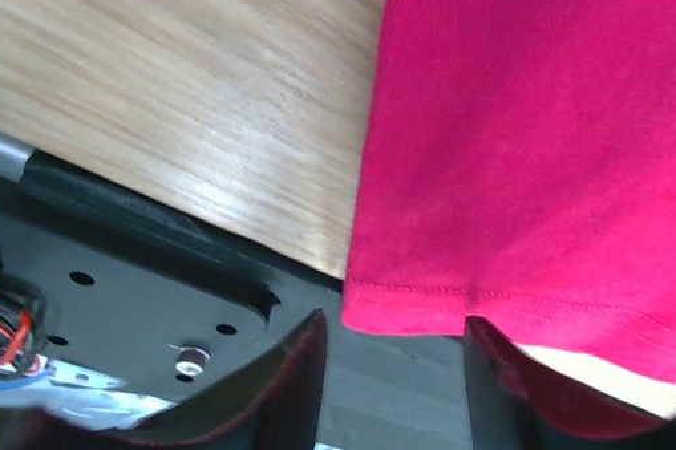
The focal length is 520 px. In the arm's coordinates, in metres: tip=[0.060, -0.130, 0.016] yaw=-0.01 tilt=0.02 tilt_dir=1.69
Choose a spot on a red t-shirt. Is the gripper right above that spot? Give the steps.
Red t-shirt: at (598, 173)
Where the gripper would land: (397, 299)
Error right in the picture ≈ 0.047 m
Error up in the picture ≈ 0.048 m
Picture right, in the arm's axes = (cos(yaw), sin(yaw)) = (cos(-0.01), sin(-0.01)) = (1.000, -0.010)
Picture up, in the arm's axes = (-sin(yaw), cos(yaw)) = (0.010, 1.000)
Move = error right × picture right + error up × picture up = 0.047 × (1.000, -0.010) + 0.048 × (0.010, 1.000) = (0.047, 0.048) m
Goal = tip + move = (0.060, -0.130) + (0.047, 0.048) = (0.107, -0.082) m
Distance to move = √(0.047² + 0.048²) = 0.067 m
Lined up (within 0.02 m)? 0.067 ≥ 0.02, so no
